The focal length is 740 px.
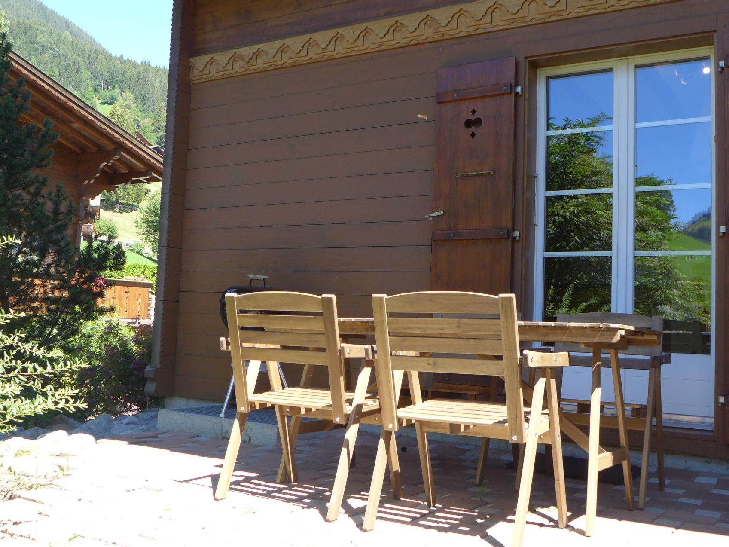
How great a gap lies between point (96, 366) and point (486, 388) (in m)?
4.05

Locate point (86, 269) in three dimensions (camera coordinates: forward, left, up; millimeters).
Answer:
(6088, 2321, 35)

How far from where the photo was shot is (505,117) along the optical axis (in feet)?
14.8

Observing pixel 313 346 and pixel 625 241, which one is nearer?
pixel 313 346

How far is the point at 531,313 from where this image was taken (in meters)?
4.54

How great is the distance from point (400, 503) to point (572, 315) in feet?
4.75

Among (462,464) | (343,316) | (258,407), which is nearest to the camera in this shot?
(258,407)

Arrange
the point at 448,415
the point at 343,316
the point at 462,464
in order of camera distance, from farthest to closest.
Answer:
the point at 343,316, the point at 462,464, the point at 448,415

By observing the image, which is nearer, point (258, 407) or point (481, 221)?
point (258, 407)

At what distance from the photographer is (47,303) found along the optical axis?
5959 mm

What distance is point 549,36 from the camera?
450 centimetres

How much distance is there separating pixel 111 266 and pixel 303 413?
3.88 meters

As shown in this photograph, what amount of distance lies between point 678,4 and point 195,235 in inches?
147

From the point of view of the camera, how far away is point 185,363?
5.79 metres

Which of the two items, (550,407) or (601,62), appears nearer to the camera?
(550,407)

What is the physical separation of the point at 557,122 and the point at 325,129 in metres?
1.61

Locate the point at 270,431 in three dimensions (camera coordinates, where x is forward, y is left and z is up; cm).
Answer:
(436, 55, -93)

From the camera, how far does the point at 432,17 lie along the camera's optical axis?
489cm

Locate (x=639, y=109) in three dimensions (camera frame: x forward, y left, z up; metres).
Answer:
(4.46, -1.64, 0.98)

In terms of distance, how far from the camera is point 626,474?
2982 millimetres

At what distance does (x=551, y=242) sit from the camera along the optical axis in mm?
4639

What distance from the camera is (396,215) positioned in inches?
193

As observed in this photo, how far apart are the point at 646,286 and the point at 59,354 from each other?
325 cm
